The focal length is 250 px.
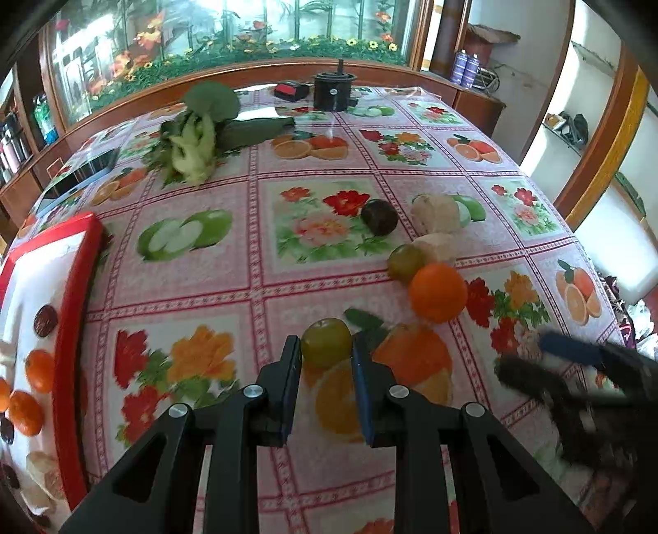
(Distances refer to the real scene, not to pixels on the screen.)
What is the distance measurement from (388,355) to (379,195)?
143mm

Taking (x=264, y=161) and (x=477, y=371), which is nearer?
(x=477, y=371)

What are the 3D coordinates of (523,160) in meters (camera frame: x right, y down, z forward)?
(0.975, -0.582, 0.869)

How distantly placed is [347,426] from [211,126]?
0.959 feet

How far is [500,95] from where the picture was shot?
3.039 feet

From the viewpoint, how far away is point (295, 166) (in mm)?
231

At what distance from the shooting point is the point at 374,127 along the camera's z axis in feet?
1.011

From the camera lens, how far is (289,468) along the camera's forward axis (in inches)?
3.91

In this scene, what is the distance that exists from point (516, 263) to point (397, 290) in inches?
5.14

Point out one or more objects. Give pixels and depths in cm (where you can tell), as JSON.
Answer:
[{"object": "bok choy", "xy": [198, 140], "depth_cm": 20.3}, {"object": "red-rimmed white tray", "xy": [78, 288]}, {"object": "small green fruit", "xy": [327, 341], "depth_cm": 11.4}, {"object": "dark plum", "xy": [379, 217], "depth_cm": 17.4}, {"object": "dark tablet", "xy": [82, 173]}, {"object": "black pot", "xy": [333, 90], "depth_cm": 30.5}]

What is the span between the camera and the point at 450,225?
167 millimetres

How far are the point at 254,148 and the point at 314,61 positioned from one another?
3.182ft

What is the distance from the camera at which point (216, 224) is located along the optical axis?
0.597 ft

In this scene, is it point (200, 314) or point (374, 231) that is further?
point (374, 231)

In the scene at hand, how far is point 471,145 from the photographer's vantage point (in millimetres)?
297

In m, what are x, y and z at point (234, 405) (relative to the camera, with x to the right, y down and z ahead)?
(-0.029, 0.040, 0.069)

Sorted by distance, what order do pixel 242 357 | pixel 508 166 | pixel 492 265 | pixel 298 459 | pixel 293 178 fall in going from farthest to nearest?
1. pixel 508 166
2. pixel 293 178
3. pixel 492 265
4. pixel 242 357
5. pixel 298 459

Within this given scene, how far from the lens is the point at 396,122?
12.80 inches
